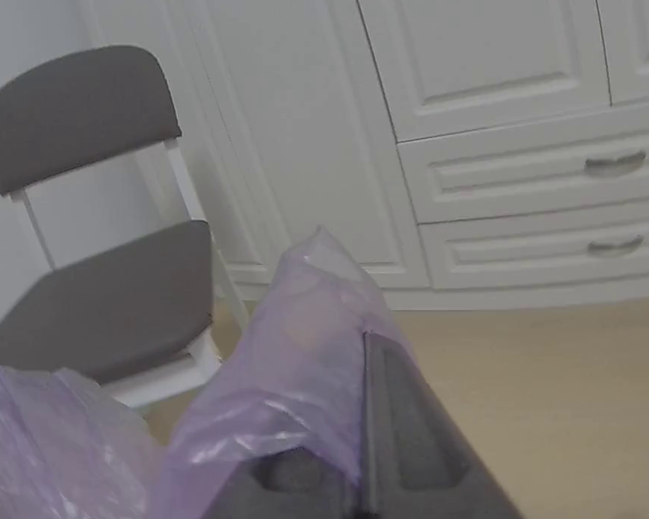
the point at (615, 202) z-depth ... 61 centimetres
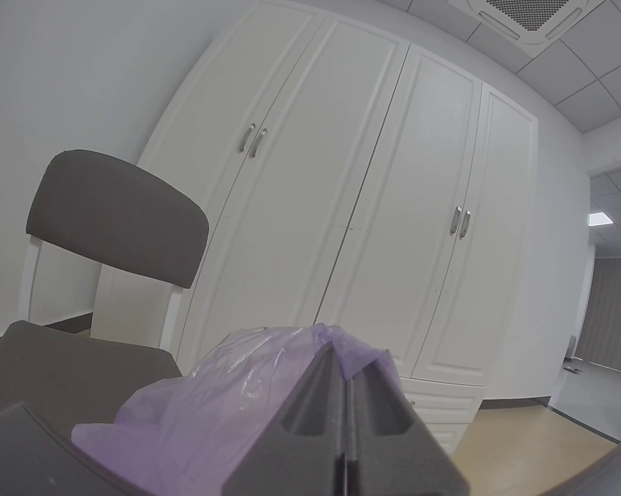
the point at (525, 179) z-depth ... 76 centimetres
